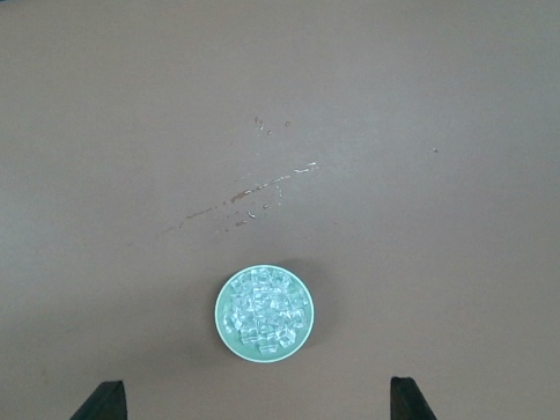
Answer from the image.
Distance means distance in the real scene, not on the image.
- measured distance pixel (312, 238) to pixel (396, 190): 14.2 centimeters
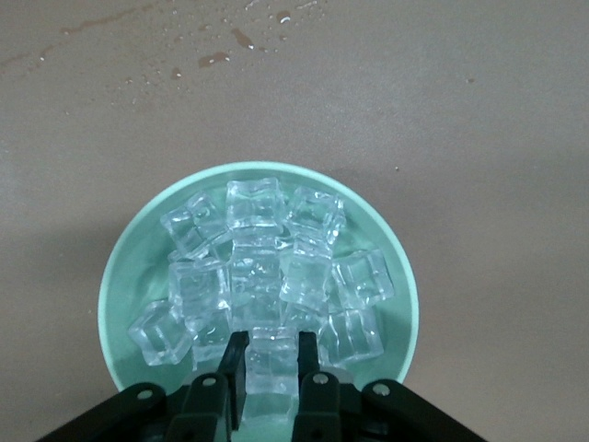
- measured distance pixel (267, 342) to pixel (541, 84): 20.0 centimeters
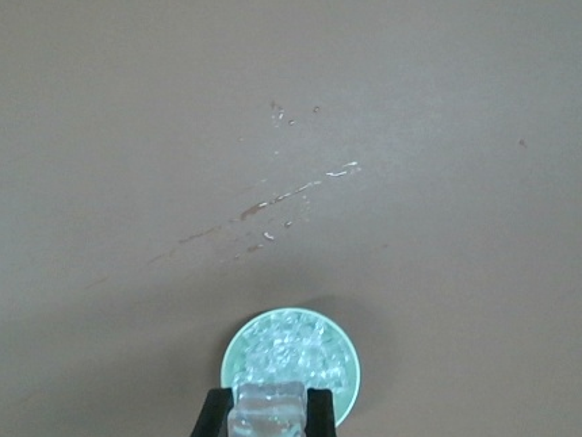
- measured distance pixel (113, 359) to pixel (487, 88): 49.2 centimeters
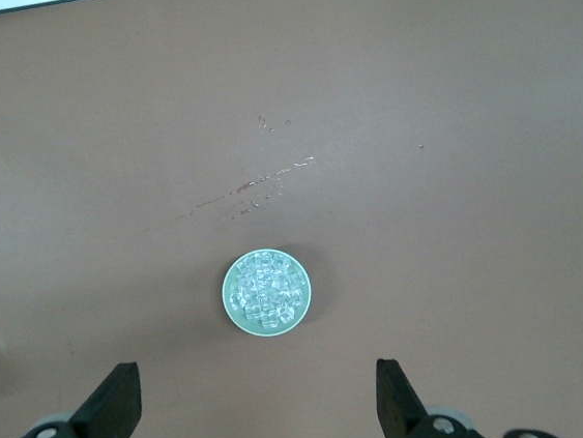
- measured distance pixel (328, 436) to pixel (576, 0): 82.7 centimeters
